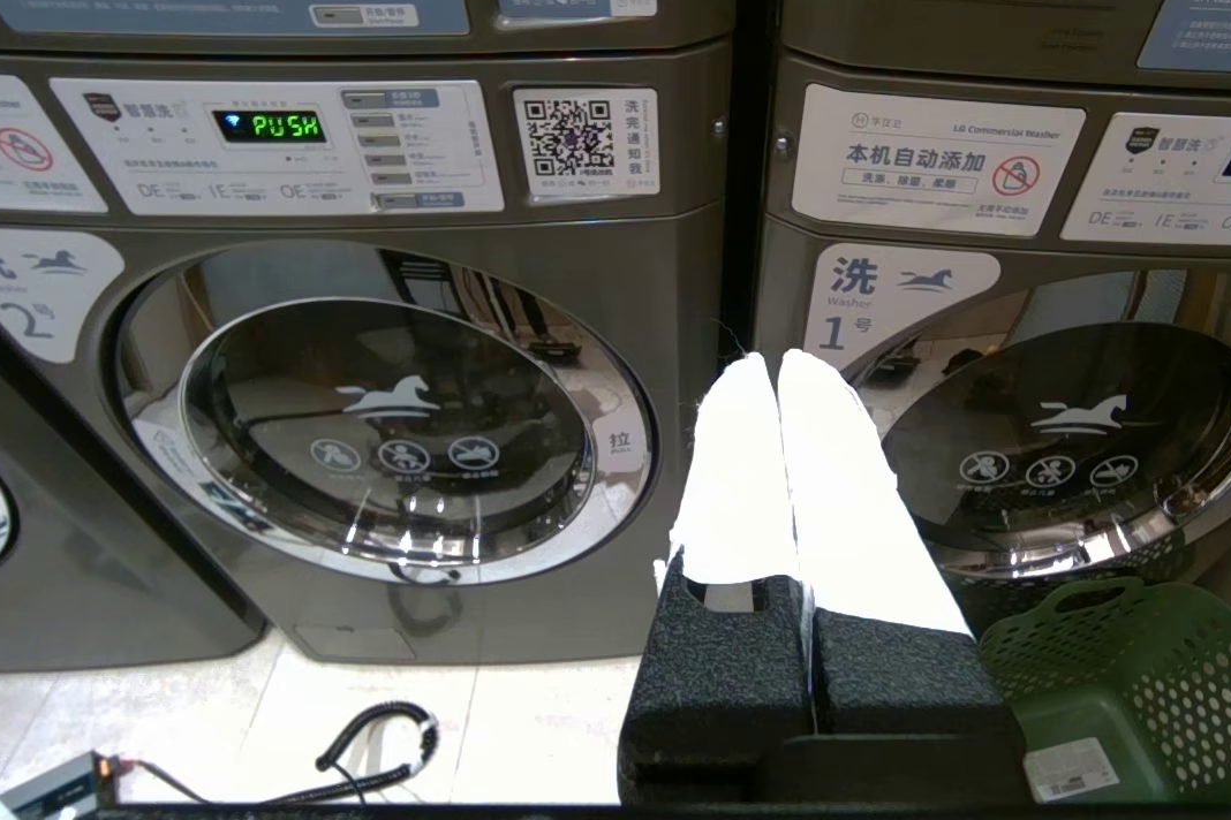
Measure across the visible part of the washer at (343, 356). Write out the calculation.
True span ≈ 63.3 cm
Edges: (31, 363), (715, 348)
Span in the image = sqrt((715 - 31)^2 + (363 - 348)^2) = 684 px
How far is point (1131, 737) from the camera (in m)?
1.180
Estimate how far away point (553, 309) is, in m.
0.673
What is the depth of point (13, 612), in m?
1.039
